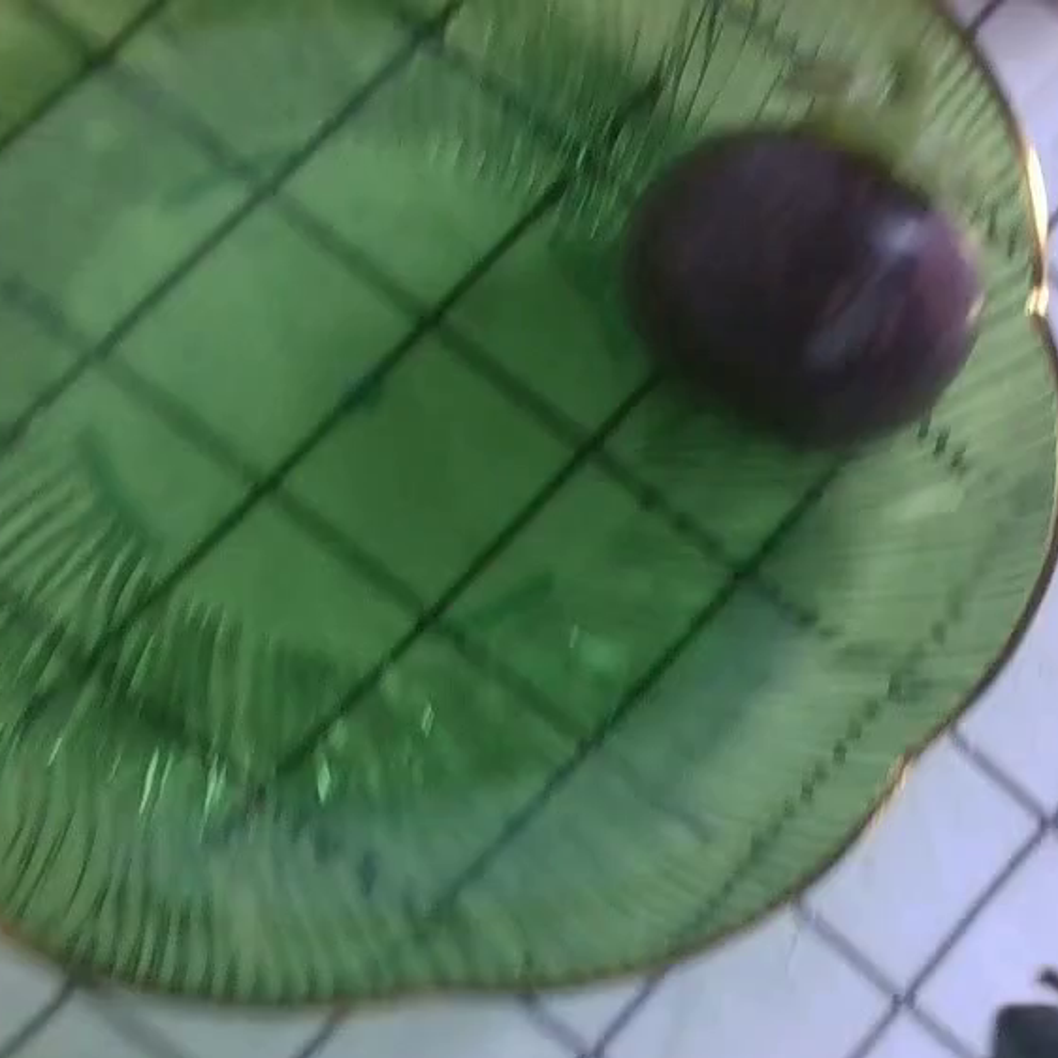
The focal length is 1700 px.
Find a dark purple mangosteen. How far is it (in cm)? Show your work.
Position in the image: (801, 285)
Edge pixels: (661, 176), (943, 390)
Apparent size = √((943 - 661)² + (390 - 176)²) = 354 px
Actual size ≈ 6.5 cm
Depth = focal length · actual size / apparent size = 1700 · 6.5 / 354 = 31.2 cm
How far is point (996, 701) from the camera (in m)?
0.342
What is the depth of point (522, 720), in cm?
32.6
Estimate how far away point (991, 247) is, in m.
0.306
